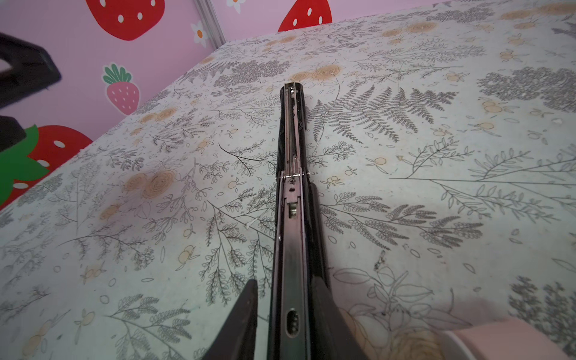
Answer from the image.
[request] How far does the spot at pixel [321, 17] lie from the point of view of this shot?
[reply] 49.7 cm
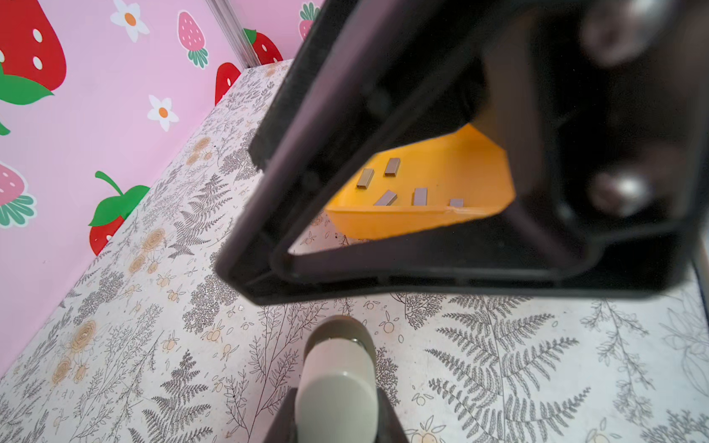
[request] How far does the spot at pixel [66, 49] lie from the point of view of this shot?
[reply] 43.9 cm
